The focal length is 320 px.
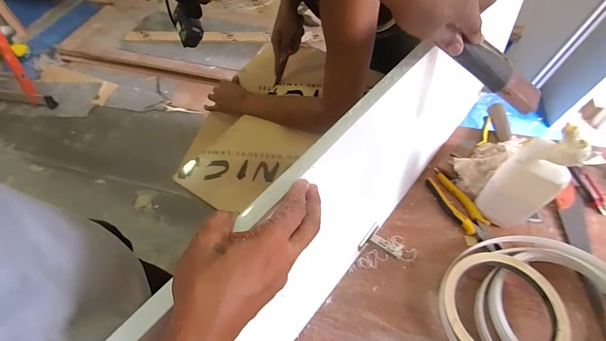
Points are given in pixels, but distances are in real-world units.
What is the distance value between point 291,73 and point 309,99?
7.16 inches

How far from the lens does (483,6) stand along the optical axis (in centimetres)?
38.5

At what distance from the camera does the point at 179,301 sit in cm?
23.4

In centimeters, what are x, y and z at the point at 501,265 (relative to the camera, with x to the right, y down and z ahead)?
(35.8, 17.2, 57.6)

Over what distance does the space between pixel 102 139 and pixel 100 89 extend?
0.41 metres

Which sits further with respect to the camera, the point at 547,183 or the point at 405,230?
the point at 405,230

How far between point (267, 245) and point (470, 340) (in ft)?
1.44

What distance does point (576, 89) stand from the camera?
1621 mm

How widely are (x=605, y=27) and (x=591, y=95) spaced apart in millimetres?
321

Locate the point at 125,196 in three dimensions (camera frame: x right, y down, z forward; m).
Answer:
(-0.912, 0.133, 1.638)

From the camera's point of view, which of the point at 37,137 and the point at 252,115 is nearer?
the point at 252,115

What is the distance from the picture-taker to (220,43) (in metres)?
2.20

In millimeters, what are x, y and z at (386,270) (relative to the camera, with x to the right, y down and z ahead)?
(162, 194, 619)

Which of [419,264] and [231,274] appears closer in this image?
[231,274]

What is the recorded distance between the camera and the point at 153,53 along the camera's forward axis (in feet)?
7.27

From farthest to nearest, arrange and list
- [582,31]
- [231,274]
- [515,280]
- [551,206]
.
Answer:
[582,31] > [551,206] > [515,280] > [231,274]

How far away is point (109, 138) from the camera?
190.5 centimetres

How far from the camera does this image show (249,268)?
9.50 inches

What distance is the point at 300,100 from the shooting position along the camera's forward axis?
792 millimetres

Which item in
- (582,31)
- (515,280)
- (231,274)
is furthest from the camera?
(582,31)

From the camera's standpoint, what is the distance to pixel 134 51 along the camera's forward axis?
2.25 metres

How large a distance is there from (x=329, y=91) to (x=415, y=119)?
239 mm

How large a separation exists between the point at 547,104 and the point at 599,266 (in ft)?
4.96
